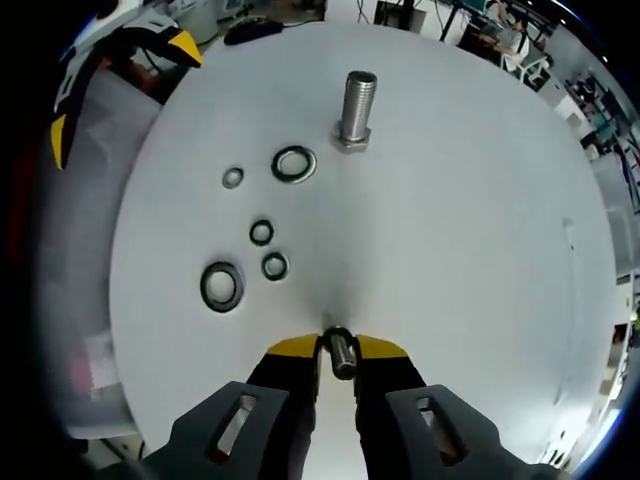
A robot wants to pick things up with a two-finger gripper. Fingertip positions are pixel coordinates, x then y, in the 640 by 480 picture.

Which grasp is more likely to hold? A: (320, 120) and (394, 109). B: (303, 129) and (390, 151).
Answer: A

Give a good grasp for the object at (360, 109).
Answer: [[327, 108], [385, 118]]

